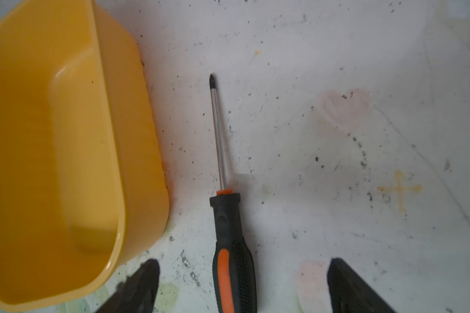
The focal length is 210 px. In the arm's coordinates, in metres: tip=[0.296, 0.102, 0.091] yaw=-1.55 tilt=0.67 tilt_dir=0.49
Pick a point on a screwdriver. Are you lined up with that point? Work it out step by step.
Screwdriver: at (234, 263)
Where the gripper would land if lowered vertically: (276, 225)
Offset right in the picture ~ -0.025 m
Offset up in the picture ~ -0.020 m
Picture right, in the arm's axes = (cos(yaw), sin(yaw)) = (cos(-1.55), sin(-1.55)) = (0.021, -1.000)
Picture up, in the arm's axes = (-sin(yaw), cos(yaw)) = (1.000, 0.021)
Move = offset right * picture right + offset up * picture up = -0.025 * (0.021, -1.000) + (-0.020) * (1.000, 0.021) = (-0.021, 0.025) m
New position = tip + move = (0.296, 0.102) + (-0.021, 0.025) = (0.275, 0.127) m
Distance to move = sqrt((-0.021)**2 + 0.025**2) = 0.033 m
Lined up (within 0.02 m)? 0.033 >= 0.02, so no
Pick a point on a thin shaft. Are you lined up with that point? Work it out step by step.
Thin shaft: at (212, 80)
Where the gripper would land if lowered vertically: (276, 225)
Offset right in the picture ~ -0.054 m
Offset up in the picture ~ 0.117 m
Picture right, in the arm's axes = (cos(yaw), sin(yaw)) = (cos(-1.55), sin(-1.55)) = (0.021, -1.000)
Picture up, in the arm's axes = (-sin(yaw), cos(yaw)) = (1.000, 0.021)
Move = offset right * picture right + offset up * picture up = -0.054 * (0.021, -1.000) + 0.117 * (1.000, 0.021) = (0.116, 0.056) m
New position = tip + move = (0.296, 0.102) + (0.116, 0.056) = (0.412, 0.158) m
Distance to move = sqrt(0.116**2 + 0.056**2) = 0.129 m
Lined up (within 0.02 m)? 0.129 >= 0.02, so no
